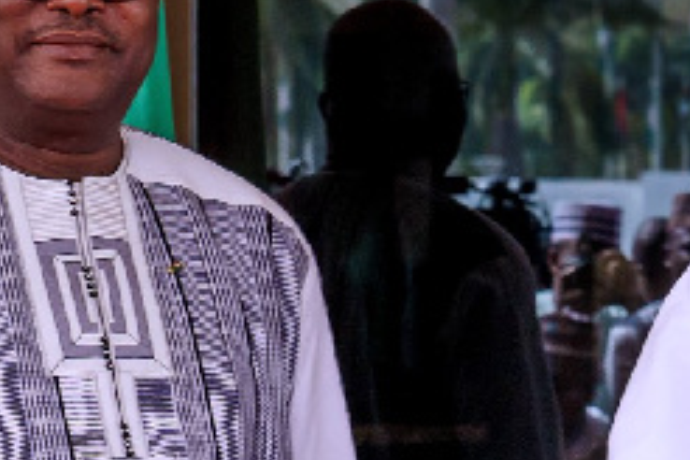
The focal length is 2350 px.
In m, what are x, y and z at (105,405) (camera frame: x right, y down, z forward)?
(-0.32, 0.24, 3.19)

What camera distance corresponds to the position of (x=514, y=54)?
4.60 metres

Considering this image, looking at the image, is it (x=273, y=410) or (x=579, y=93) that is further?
(x=579, y=93)

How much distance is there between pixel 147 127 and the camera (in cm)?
388

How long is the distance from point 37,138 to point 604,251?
1.54 meters

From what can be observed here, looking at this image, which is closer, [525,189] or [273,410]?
[273,410]

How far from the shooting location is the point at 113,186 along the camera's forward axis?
3393mm

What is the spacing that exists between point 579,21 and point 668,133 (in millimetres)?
282

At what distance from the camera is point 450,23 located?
462cm

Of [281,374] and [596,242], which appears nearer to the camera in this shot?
[281,374]

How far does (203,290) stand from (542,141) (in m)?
1.40

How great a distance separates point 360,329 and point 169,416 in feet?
4.58

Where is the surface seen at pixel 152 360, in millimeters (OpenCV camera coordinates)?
(-263, 179, 3243)

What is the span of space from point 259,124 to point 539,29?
1.89 ft

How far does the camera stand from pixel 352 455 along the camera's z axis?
11.5 ft

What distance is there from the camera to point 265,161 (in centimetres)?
459

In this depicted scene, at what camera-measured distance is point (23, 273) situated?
325 cm

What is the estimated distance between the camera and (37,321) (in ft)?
10.5

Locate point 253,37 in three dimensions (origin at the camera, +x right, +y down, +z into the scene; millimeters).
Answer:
(-176, -372, 4614)

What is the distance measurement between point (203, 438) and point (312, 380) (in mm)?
281

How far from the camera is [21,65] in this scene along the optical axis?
3.30 m
